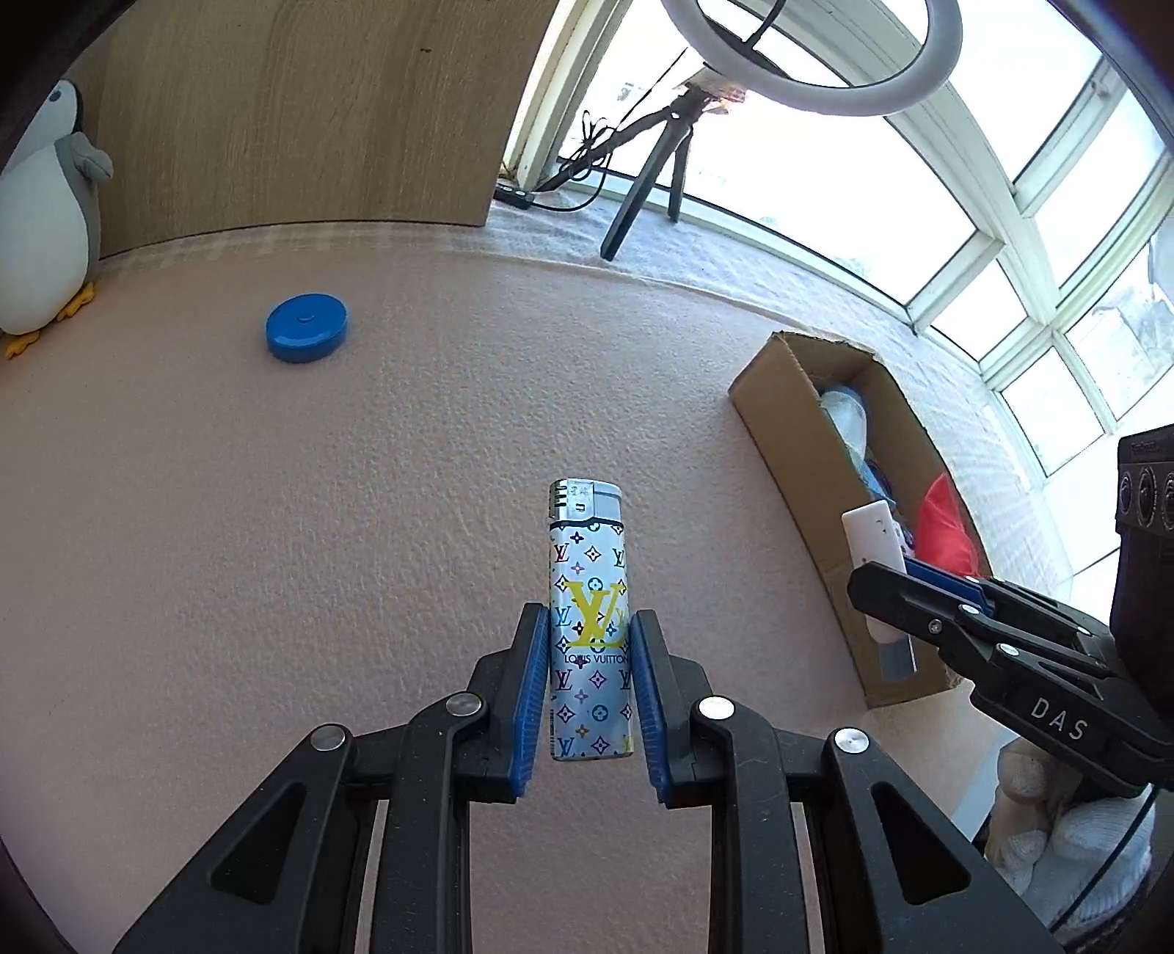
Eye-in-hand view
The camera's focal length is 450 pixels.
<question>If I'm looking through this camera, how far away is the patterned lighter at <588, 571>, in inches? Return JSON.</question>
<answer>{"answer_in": 4.5}</answer>
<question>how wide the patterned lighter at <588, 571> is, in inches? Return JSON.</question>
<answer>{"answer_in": 0.8}</answer>
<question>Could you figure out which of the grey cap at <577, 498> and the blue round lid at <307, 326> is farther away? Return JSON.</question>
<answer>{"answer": "blue round lid"}</answer>
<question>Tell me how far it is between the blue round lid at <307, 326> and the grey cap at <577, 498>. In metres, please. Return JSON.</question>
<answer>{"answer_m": 0.195}</answer>
